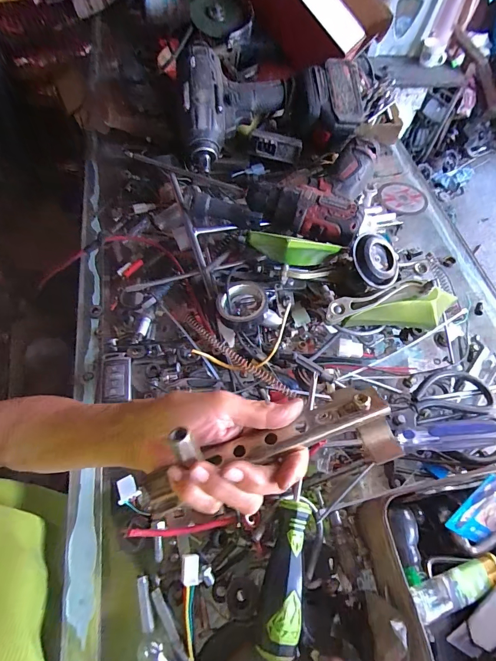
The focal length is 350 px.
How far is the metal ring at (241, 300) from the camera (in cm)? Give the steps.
Edge pixels: (216, 303), (266, 302)
Physical size across the line of sight ~ 5.6 cm
Size in pixels = sqrt((266 - 216)**2 + (303 - 302)**2) = 50 px
Depth = focal length * physical size / size in pixels = 350 * 5.6 / 50 = 39.2 cm
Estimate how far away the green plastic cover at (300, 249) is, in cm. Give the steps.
Edge pixels: (247, 233), (340, 251)
Physical size across the line of sight ~ 10.2 cm
Size in pixels = sqrt((340 - 247)**2 + (251 - 233)**2) = 95 px
Depth = focal length * physical size / size in pixels = 350 * 10.2 / 95 = 37.6 cm
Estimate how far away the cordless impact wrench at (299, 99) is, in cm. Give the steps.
Edge pixels: (179, 108), (364, 108)
Physical size across the line of sight ~ 26.5 cm
Size in pixels = 364 - 179 = 185 px
Depth = focal length * physical size / size in pixels = 350 * 26.5 / 185 = 50.1 cm
